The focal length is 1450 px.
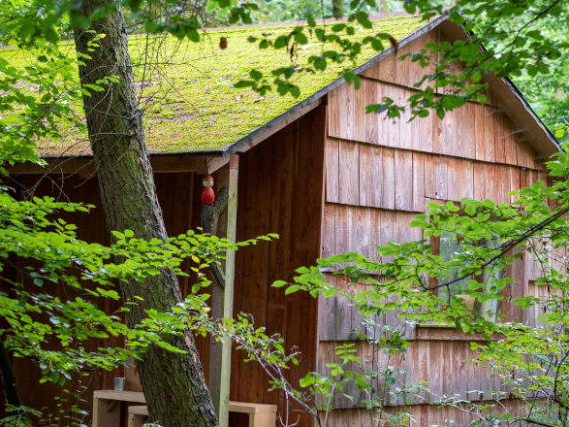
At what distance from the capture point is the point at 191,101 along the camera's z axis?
497 inches

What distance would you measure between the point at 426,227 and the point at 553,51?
1.84 m

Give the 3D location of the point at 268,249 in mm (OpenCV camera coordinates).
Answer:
(-134, 315, 12539)

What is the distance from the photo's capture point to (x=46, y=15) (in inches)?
367

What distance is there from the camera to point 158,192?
1376 centimetres

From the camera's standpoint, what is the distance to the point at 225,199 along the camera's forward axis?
10.5 metres

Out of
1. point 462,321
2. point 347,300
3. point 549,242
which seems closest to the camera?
point 462,321

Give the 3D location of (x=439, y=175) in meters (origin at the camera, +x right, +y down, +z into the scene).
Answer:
(1.50, -0.37, 14.06)

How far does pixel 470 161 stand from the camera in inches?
575

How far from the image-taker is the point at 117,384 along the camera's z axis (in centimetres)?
1329

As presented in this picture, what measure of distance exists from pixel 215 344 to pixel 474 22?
5.63 metres

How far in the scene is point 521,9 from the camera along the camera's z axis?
208 inches

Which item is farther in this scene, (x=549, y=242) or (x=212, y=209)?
(x=549, y=242)

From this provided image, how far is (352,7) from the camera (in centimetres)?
465

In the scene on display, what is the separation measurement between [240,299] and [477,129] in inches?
135

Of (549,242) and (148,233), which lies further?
(549,242)

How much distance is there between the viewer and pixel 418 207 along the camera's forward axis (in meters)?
13.6

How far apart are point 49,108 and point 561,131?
21.2 feet

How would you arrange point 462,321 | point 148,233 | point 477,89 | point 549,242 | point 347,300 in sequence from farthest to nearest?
point 549,242 → point 347,300 → point 148,233 → point 462,321 → point 477,89

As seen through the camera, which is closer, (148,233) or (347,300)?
(148,233)

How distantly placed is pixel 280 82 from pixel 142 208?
4.53 metres

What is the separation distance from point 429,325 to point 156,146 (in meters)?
3.70

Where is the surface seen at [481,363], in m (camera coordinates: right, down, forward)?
(1.82, 1.38, 13.41)
